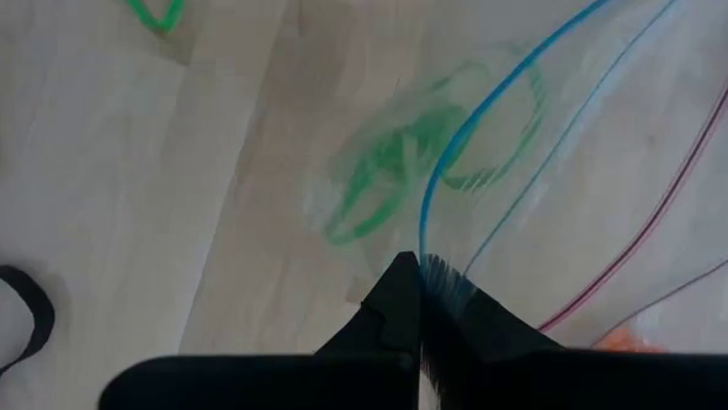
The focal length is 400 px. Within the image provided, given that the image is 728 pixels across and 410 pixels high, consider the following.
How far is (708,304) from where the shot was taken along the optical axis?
276mm

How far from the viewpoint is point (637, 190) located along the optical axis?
0.874ft

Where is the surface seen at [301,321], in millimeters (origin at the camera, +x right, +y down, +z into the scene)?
(-38, 72, 247)

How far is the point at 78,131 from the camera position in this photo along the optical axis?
0.230 meters

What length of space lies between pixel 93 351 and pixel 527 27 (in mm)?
330

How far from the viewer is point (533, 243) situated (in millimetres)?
260

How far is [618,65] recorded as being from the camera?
0.261m

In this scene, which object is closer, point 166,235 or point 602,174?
point 166,235

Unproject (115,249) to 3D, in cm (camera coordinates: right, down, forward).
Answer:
(-14.3, 2.6, 23.5)

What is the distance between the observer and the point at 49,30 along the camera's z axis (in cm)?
22.6

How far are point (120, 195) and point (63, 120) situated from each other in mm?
52

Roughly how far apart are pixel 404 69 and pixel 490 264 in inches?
5.33

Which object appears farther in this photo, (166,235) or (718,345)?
(718,345)

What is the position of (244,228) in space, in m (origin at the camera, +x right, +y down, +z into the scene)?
(-0.071, 0.014, 0.241)

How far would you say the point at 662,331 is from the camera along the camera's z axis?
0.273 metres

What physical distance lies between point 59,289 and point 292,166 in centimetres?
14.9

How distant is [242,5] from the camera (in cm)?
23.5

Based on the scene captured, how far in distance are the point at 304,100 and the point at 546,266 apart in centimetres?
18.9

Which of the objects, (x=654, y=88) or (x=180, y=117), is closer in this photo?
(x=180, y=117)

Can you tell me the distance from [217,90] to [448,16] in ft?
0.488

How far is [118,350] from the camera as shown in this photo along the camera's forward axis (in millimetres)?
237
